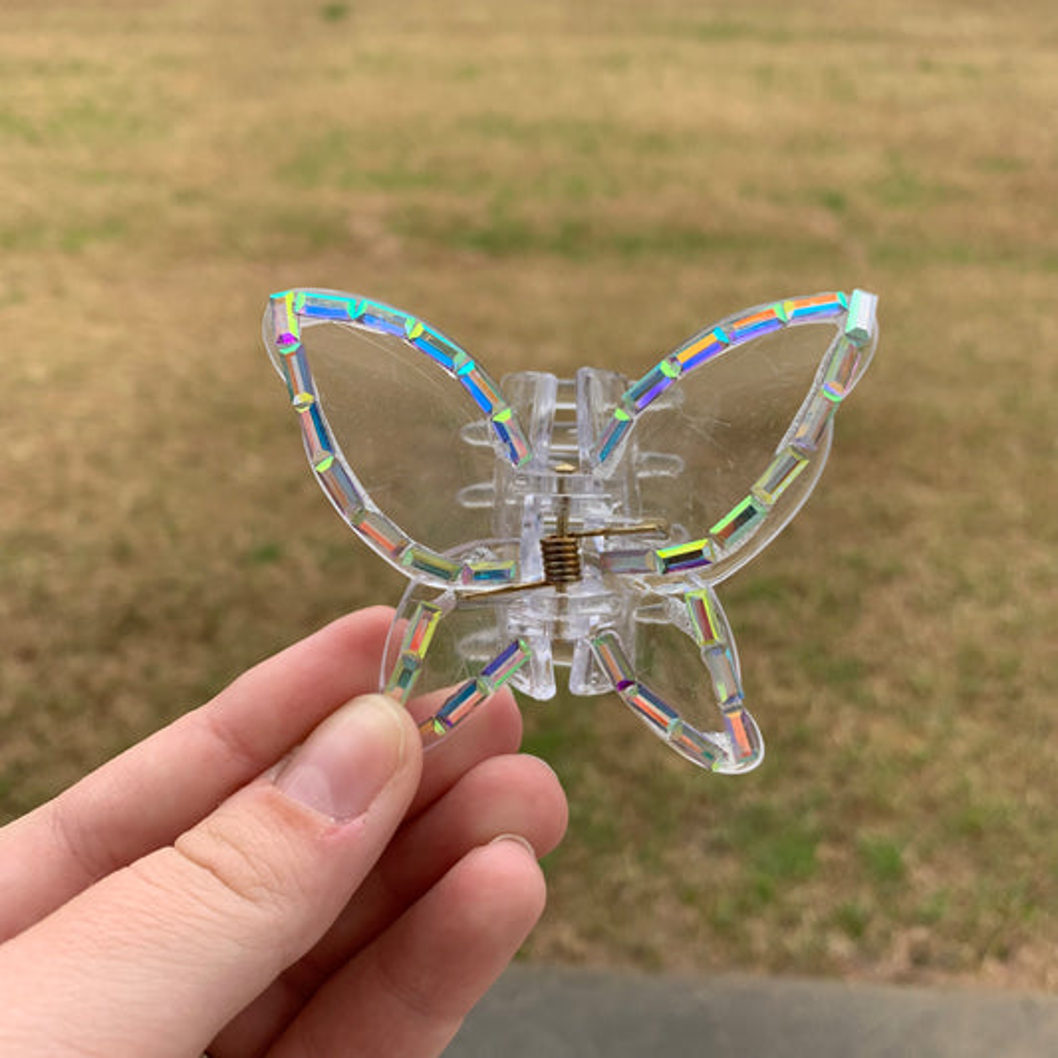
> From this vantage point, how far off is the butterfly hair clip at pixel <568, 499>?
7.9 inches, roughly.
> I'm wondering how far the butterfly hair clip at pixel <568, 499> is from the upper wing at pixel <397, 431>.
Estimated: 1.0 inches.
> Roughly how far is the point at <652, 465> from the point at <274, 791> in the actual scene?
Close to 2.6 inches.
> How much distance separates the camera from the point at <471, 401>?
That's 7.9 inches.
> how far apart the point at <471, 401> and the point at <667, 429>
My estimate is 1.0 inches.
